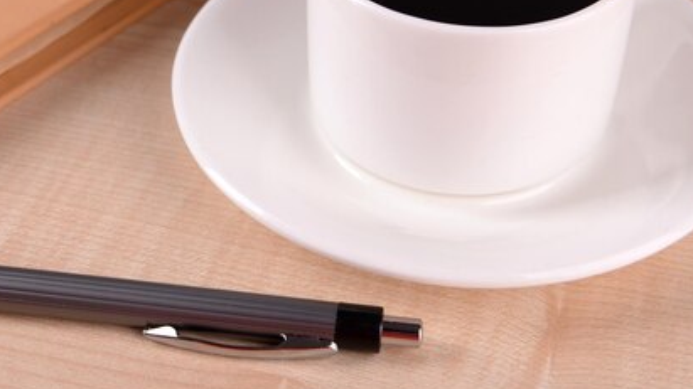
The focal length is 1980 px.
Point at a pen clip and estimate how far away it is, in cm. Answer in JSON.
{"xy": [241, 342], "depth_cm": 44.8}
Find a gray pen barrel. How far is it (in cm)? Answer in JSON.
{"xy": [137, 300], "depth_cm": 45.0}
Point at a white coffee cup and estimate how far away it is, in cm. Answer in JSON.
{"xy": [471, 68], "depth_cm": 44.7}
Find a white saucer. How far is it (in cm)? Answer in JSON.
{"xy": [466, 234], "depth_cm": 45.8}
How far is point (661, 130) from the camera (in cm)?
49.1
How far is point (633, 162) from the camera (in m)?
0.482
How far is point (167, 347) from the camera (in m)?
0.451
